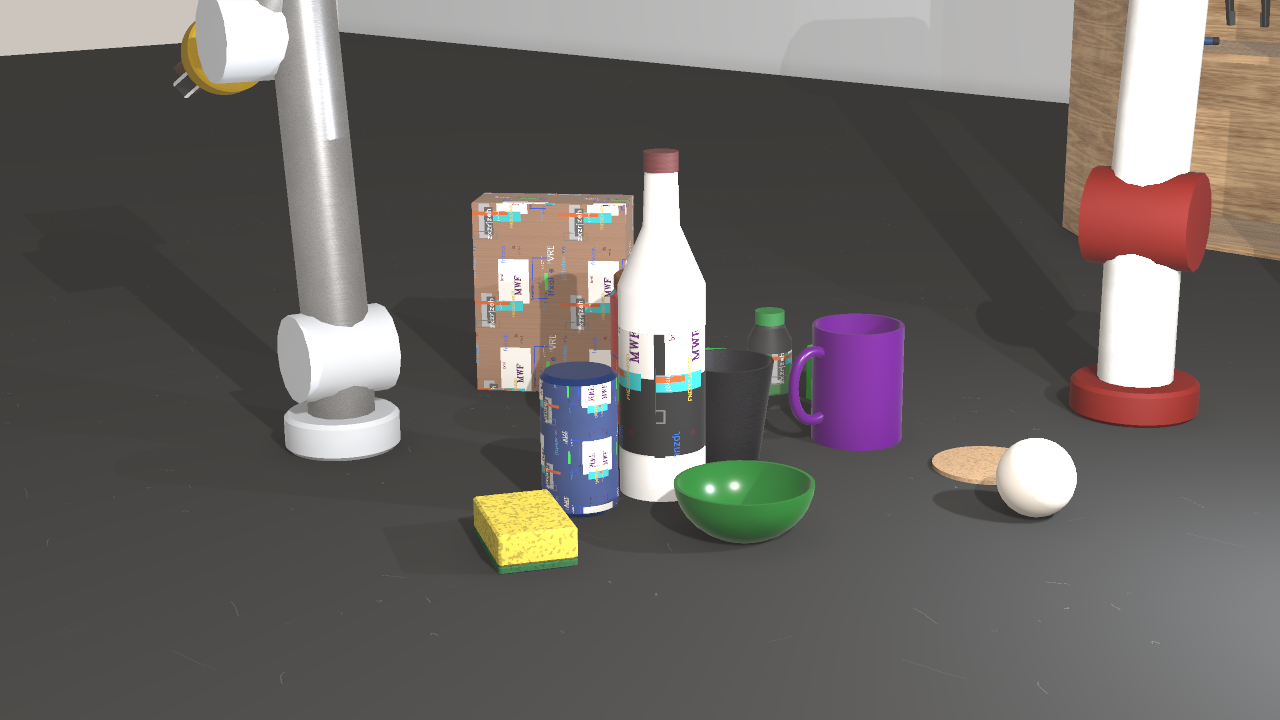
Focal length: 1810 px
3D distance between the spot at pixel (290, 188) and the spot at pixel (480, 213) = 0.8 feet
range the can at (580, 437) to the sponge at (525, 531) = 0.4 feet
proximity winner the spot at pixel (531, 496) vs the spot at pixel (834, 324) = The spot at pixel (531, 496)
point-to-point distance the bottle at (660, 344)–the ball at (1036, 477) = 1.1 feet
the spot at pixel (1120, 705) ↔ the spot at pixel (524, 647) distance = 1.3 feet
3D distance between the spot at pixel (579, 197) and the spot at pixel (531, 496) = 1.6 feet
